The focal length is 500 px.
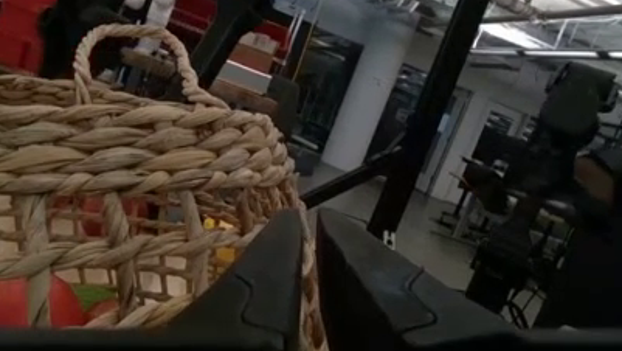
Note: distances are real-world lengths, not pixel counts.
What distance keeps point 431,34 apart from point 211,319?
17.921 ft

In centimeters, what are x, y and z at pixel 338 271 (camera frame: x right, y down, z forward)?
(0.5, 1.6, 8.8)

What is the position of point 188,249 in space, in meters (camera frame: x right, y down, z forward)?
(-0.043, 0.026, 0.174)

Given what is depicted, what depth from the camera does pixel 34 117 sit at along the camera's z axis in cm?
15.6

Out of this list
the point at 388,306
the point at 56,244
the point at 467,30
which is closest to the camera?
the point at 388,306

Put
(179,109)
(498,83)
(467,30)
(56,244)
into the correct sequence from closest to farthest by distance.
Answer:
(56,244), (179,109), (467,30), (498,83)

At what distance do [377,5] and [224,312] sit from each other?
17.648 feet

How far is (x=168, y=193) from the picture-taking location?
18.0 centimetres

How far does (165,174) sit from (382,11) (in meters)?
5.269

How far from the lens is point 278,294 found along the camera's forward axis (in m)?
0.068

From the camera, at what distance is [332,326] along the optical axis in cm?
9.3

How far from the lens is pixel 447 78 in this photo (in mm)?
787

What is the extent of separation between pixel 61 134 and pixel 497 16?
18.163 feet

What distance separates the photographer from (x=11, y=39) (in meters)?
2.056

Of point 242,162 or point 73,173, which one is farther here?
point 242,162

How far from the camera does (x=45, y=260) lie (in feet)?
0.477

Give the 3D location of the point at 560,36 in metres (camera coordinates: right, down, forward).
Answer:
(2.446, -1.372, 5.061)

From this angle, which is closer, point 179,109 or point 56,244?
point 56,244

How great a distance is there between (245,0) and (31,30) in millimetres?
1707

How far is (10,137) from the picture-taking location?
0.493ft

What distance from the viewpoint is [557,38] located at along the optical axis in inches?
200.28

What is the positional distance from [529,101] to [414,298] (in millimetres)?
5566

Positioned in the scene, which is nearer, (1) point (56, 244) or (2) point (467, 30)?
(1) point (56, 244)
